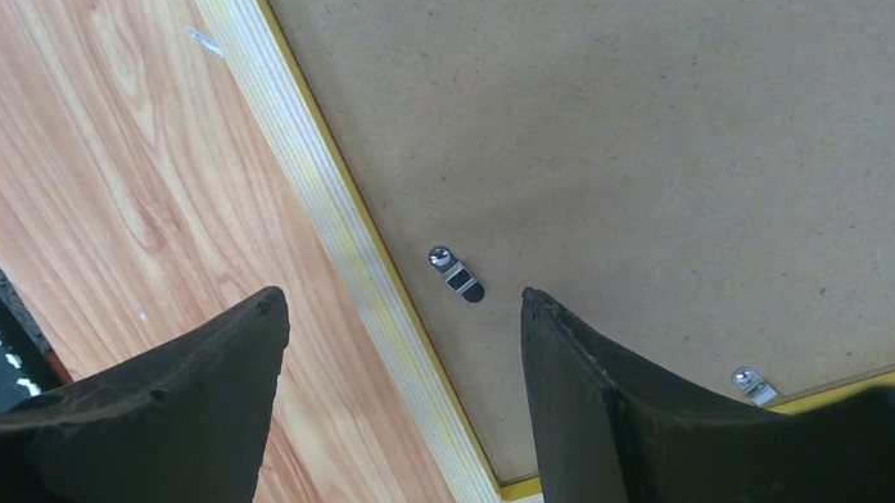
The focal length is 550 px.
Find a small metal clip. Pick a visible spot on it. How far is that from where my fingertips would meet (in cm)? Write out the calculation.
Where the fingertips would meet: pixel (397, 302), depth ≈ 14.9 cm
Small metal clip: pixel (455, 275), depth ≈ 17.3 cm
Forward = object depth − fingertip depth = 17.3 − 14.9 = 2.4 cm
Right of the fingertips ≈ 1.7 cm
Down from the fingertips ≈ -0.5 cm
Total distance = √(forward² + right² + down²) = √(2.4² + 1.7² + (-0.5)²) = 3.0 cm
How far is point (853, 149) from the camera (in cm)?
15.7
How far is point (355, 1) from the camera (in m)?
0.146
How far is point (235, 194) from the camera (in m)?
0.177
